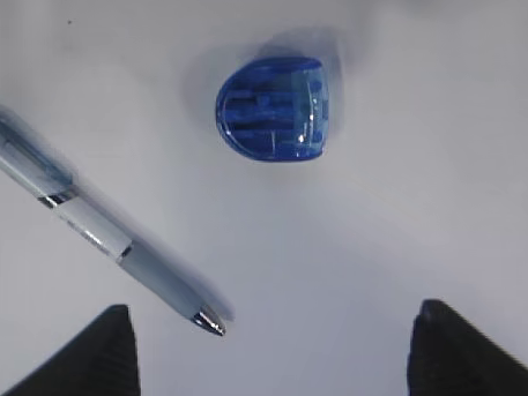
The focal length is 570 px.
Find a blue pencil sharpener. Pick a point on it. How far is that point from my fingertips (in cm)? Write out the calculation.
Where the fingertips would meet: at (269, 318), depth ≈ 12.1 cm
Blue pencil sharpener: at (274, 103), depth ≈ 20.1 cm
Forward = object depth - fingertip depth = 20.1 - 12.1 = 8.0 cm
Right of the fingertips ≈ 0.1 cm
Down from the fingertips ≈ -6.0 cm
Straight-line distance = √(forward² + right² + down²) = √(8.0² + 0.1² + (-6.0)²) = 10.0 cm
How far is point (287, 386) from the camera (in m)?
0.258
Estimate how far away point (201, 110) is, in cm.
22.1
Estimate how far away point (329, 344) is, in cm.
24.8
